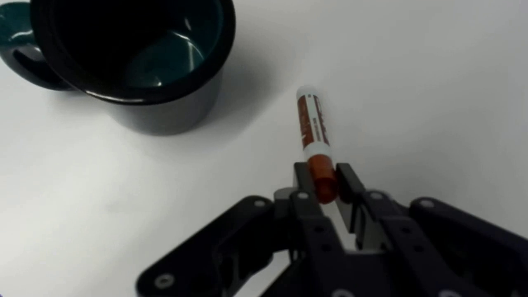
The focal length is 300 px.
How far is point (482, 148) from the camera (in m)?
0.302
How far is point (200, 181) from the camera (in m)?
0.238
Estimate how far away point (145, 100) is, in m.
0.150
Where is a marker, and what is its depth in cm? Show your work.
Pixel: (316, 144)
Edges: (303, 147), (329, 142)
Apparent size = sqrt((329 - 303)^2 + (147 - 142)^2) = 26 px
Real size ≈ 1.6 cm
Distance = focal length * real size / apparent size = 300 * 1.6 / 26 = 18.5 cm
